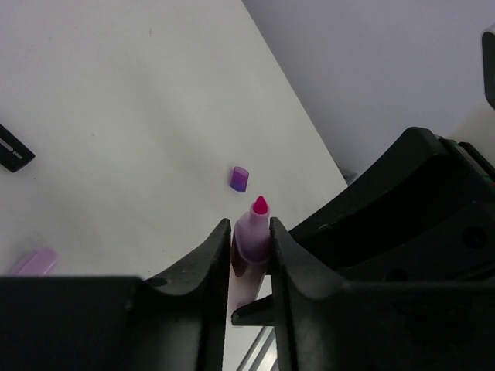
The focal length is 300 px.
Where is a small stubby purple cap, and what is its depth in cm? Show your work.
Position in the image: (240, 173)
Edge pixels: (237, 190), (241, 167)
Size in pixels = √((241 − 237)² + (190 − 167)²) = 23 px
True size ≈ 3.6 cm
Depth = focal length × true size / size in pixels = 300 × 3.6 / 23 = 47.0 cm
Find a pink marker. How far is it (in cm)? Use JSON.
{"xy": [250, 255], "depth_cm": 12.2}
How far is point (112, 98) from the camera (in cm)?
35.1
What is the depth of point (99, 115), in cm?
33.5
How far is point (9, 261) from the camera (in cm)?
24.4
